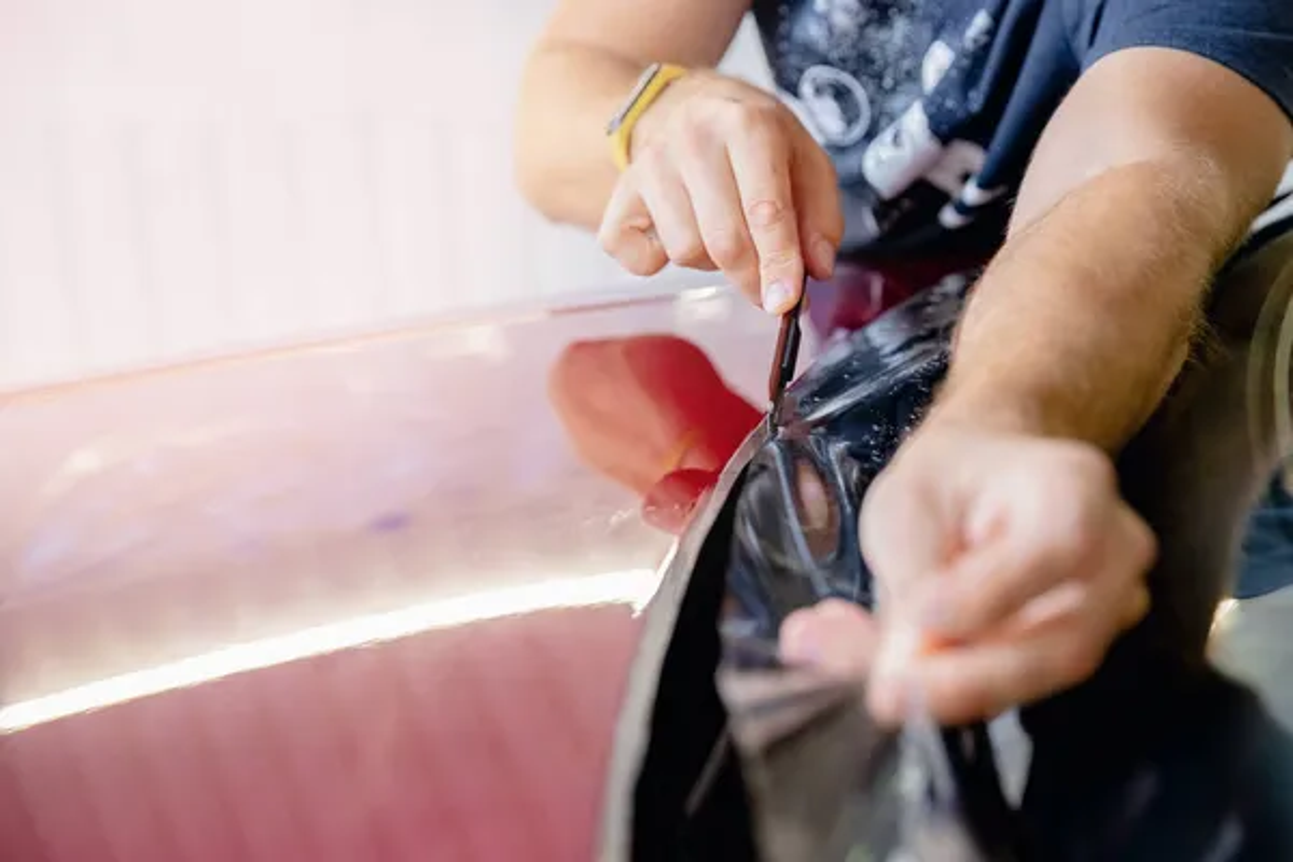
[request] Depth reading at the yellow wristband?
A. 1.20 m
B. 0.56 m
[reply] A.
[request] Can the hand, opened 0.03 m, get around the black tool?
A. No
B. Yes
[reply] B.
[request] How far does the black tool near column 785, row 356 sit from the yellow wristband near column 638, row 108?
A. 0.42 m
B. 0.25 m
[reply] B.
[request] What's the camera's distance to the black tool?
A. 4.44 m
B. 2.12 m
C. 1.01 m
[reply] C.
